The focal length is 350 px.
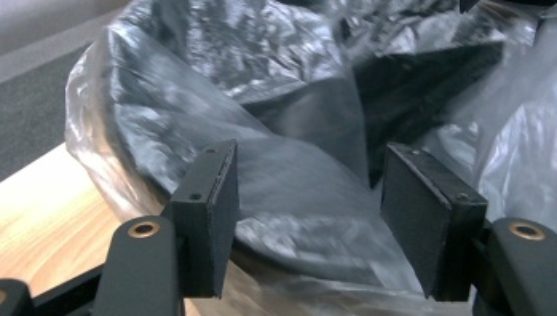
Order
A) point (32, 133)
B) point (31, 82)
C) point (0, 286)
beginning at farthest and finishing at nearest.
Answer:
point (31, 82) > point (32, 133) > point (0, 286)

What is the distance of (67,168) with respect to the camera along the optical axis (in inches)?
16.60

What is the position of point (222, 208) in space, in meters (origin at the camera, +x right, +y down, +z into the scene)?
(-0.013, 0.012, 0.081)

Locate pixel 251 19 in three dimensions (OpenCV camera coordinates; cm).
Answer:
(-1.8, -9.2, 22.7)

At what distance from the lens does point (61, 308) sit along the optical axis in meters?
0.062

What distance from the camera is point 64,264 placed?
1.154ft

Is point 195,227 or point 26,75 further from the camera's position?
point 26,75

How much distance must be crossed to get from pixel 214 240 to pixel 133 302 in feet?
0.083

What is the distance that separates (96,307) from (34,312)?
0.67 inches

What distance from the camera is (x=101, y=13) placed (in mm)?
1783

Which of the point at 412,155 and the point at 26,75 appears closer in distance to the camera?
the point at 412,155

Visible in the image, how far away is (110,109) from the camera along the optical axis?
131mm

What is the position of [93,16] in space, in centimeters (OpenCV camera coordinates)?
(-95.5, -72.9, 175.3)

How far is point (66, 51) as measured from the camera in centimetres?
156.1

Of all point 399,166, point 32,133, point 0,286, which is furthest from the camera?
point 32,133

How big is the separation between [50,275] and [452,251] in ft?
1.277

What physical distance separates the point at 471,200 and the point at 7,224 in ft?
1.477

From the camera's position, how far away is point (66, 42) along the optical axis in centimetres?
159.9

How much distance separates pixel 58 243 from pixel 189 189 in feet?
1.205

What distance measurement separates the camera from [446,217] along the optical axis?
0.071 meters

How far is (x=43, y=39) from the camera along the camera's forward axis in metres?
1.595

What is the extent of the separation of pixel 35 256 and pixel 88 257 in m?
0.052

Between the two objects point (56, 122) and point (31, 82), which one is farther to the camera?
point (31, 82)
